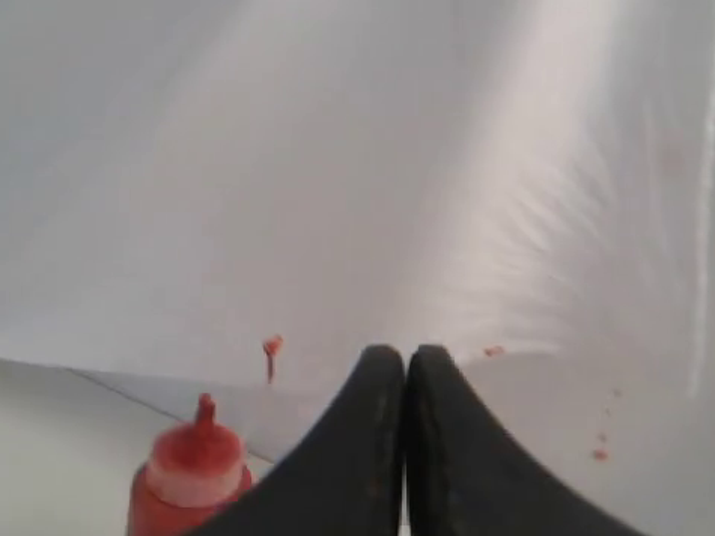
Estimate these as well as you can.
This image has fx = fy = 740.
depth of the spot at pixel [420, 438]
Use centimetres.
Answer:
The spot at pixel [420, 438] sits 9.4 cm from the camera.
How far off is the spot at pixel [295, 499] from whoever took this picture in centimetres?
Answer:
The spot at pixel [295, 499] sits 7.3 cm from the camera.
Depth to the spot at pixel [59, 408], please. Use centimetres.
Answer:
The spot at pixel [59, 408] sits 77.6 cm from the camera.
